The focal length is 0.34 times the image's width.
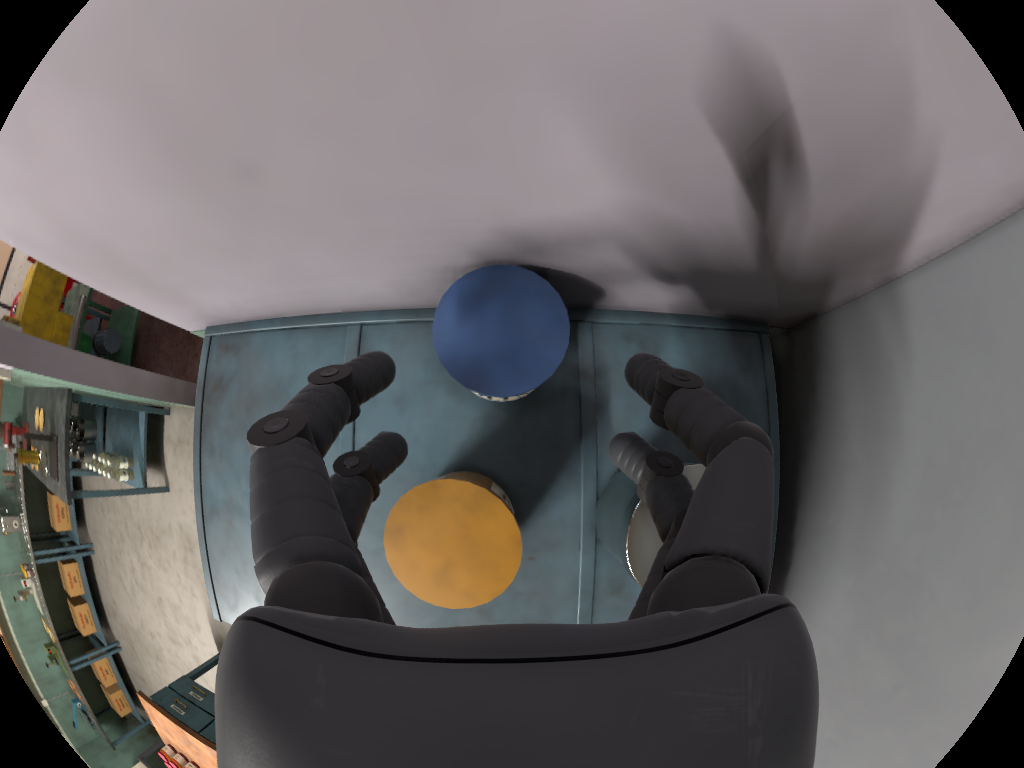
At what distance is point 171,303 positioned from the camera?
17.0 centimetres

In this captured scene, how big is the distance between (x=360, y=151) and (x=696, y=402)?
0.132 m

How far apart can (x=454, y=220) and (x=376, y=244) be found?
0.043m

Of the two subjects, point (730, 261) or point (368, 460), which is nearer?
point (368, 460)

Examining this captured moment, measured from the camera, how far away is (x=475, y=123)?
0.270 feet

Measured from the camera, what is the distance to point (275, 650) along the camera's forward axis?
0.88 inches

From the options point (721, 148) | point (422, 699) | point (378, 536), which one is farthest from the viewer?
point (378, 536)

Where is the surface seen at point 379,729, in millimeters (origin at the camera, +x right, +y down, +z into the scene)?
(-11, 30, 17)

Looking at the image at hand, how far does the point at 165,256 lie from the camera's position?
0.114 m

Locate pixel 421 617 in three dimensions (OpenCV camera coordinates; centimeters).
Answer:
(-6.3, 16.4, 19.7)

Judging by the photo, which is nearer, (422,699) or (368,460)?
(422,699)

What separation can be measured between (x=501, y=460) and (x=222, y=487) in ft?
0.779

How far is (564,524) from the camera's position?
211 millimetres

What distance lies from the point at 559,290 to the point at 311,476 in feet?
0.591

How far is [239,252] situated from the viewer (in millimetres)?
132

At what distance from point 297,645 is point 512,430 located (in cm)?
19.8

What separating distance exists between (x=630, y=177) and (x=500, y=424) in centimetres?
16.2

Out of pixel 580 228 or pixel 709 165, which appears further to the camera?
pixel 580 228

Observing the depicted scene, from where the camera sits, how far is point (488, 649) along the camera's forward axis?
2.8 cm

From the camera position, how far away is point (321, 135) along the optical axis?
77 millimetres

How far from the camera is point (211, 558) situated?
0.194 meters

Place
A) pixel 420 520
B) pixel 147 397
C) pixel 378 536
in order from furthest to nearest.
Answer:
pixel 147 397 > pixel 378 536 > pixel 420 520

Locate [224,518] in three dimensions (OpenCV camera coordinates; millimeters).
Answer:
(-241, 113, 202)
